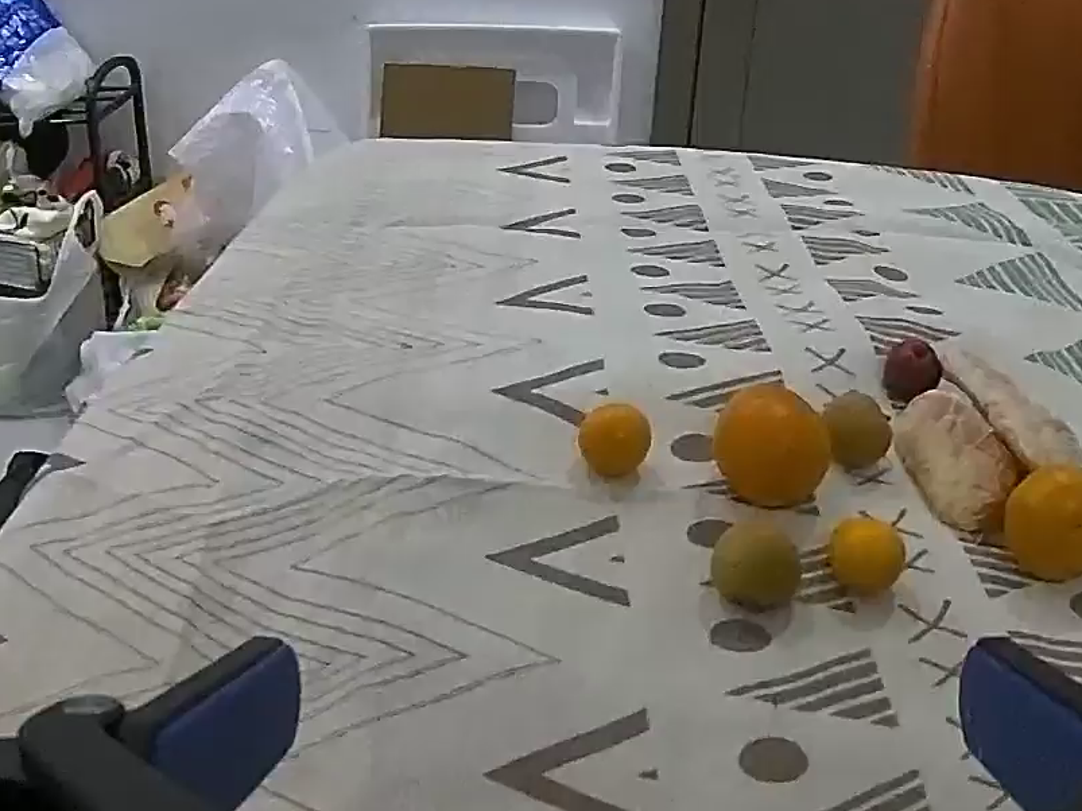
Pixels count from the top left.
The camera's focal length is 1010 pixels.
### Would rotating the camera to the right push the small orange at (x=767, y=435) further from the centre of view?
no

### If this photo were cut into a left photo and a right photo, which one, left or right, would the red fruit at (x=910, y=368) mostly be missing from?
left

### After a quarter turn clockwise of the image, which of the small orange at (x=767, y=435) or the small greenish-brown round fruit at (x=752, y=563) lies closer to the right edge?
the small orange

### If every pixel's x were replaced by width minus x, which side would the small greenish-brown round fruit at (x=752, y=563) land on, left or right?
left

